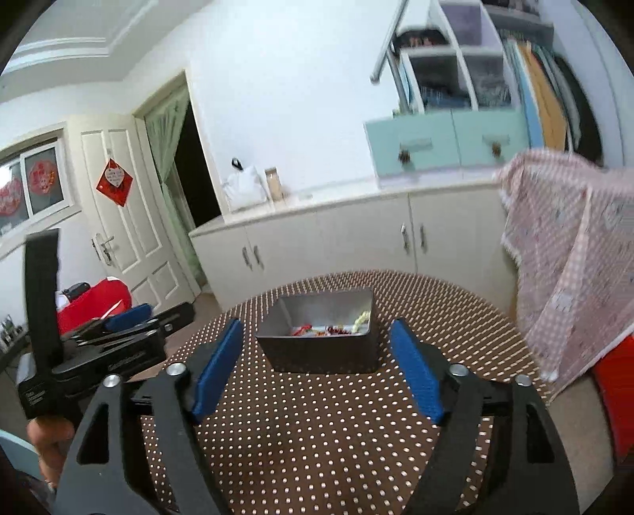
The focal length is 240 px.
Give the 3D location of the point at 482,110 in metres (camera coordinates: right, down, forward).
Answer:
(0.667, -0.596, 0.676)

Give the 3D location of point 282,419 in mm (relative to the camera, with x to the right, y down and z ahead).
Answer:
(-37, 181, 235)

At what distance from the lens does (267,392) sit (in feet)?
0.908

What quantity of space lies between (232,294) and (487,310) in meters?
1.287

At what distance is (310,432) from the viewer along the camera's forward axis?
8.37 inches

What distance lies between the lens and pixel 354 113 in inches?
45.49

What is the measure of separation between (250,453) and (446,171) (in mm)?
1050

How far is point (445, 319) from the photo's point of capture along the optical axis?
310 mm

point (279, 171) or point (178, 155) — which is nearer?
point (279, 171)

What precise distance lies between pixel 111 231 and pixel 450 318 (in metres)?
2.029

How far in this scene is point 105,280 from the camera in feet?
2.459

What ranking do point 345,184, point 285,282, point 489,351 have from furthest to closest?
point 345,184 > point 285,282 > point 489,351

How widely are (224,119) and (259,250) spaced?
97.7 centimetres

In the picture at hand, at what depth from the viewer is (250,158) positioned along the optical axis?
56.75 inches

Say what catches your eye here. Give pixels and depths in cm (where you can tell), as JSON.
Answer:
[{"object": "round brown dotted table", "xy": [317, 436], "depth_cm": 20.7}, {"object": "pale bead bracelet", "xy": [361, 319]}, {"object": "pink checked cloth", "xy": [574, 257]}, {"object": "grey metal tin", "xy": [309, 313], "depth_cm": 36.9}]

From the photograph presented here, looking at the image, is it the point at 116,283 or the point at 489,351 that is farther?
the point at 116,283

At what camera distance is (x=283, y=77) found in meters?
1.153

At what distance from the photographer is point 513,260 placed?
79.8cm
